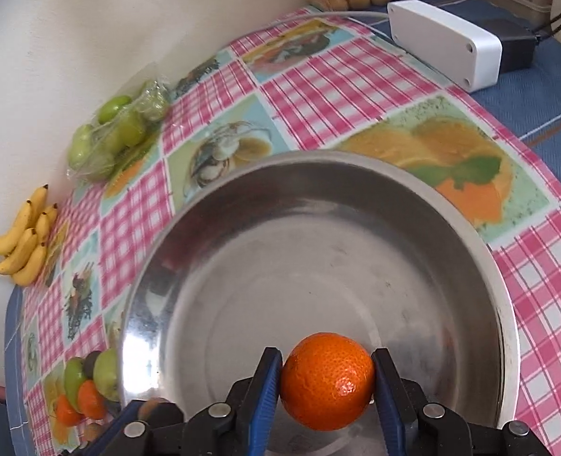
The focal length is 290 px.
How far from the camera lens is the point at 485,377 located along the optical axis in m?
0.09

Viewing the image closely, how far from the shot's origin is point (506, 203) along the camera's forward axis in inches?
5.13

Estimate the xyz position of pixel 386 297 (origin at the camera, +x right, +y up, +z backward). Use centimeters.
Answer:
(5.5, -3.6, -14.1)

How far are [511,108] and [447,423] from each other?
21.6 cm

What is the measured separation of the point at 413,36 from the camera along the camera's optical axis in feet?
0.66

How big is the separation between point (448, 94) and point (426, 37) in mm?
59

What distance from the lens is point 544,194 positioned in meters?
0.12

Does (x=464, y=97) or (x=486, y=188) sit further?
(x=464, y=97)

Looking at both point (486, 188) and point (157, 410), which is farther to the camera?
point (486, 188)

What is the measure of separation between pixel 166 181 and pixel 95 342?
0.597 feet

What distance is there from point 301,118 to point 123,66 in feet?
1.17

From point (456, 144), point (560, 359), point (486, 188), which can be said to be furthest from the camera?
point (456, 144)

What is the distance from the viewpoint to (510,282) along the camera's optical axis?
0.371 ft

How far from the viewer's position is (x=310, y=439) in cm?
12.5

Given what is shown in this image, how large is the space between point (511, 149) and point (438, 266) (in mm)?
105

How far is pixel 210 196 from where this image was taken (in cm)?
19.0

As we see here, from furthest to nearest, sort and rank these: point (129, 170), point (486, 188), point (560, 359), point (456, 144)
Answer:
point (129, 170), point (456, 144), point (486, 188), point (560, 359)

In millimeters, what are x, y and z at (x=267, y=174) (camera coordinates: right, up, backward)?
(-8, 33, -179)

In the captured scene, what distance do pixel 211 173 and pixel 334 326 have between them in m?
0.17

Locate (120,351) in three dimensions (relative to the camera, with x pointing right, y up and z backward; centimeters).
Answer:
(-11.9, -8.1, -17.3)

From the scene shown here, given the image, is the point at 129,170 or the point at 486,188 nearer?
the point at 486,188

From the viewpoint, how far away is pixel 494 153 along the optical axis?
0.480 feet

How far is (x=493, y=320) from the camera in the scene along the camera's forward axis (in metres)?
0.09
